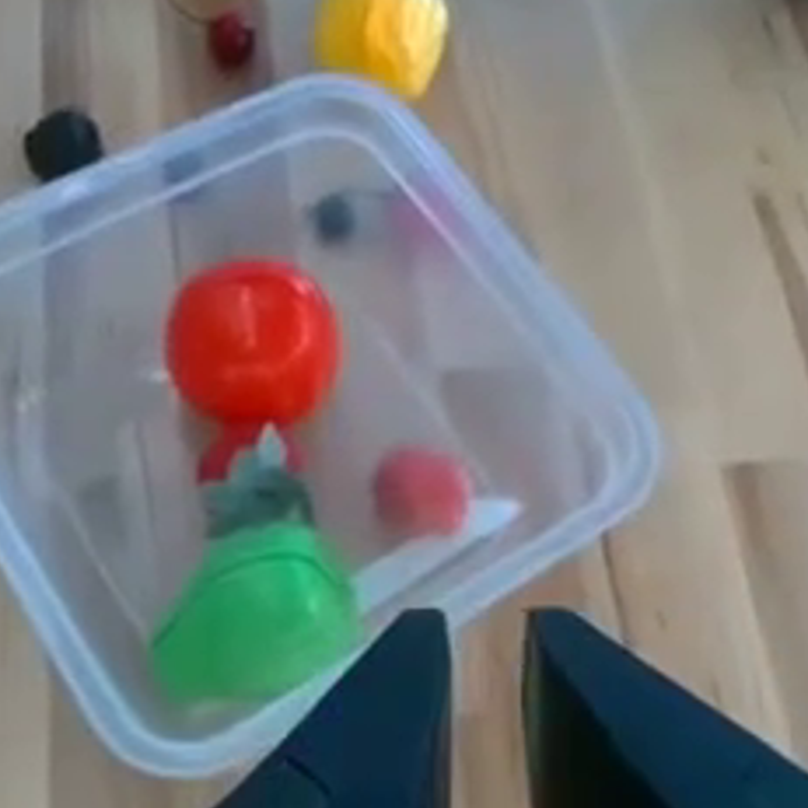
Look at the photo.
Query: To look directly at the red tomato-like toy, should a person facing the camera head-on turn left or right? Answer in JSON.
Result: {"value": "right"}
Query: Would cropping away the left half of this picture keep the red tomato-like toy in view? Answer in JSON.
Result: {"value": "no"}
